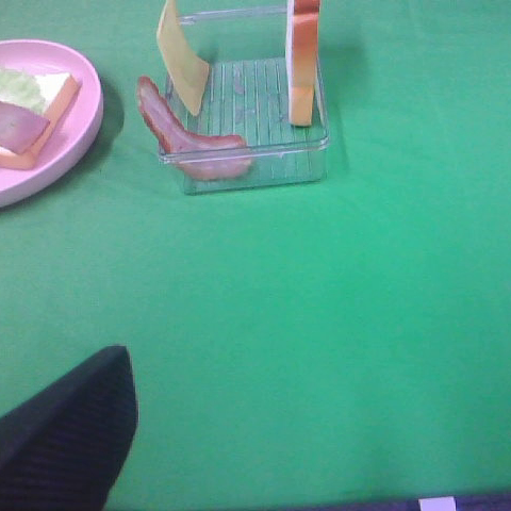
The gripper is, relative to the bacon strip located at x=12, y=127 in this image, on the right.
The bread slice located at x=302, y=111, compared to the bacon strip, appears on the right side in the image.
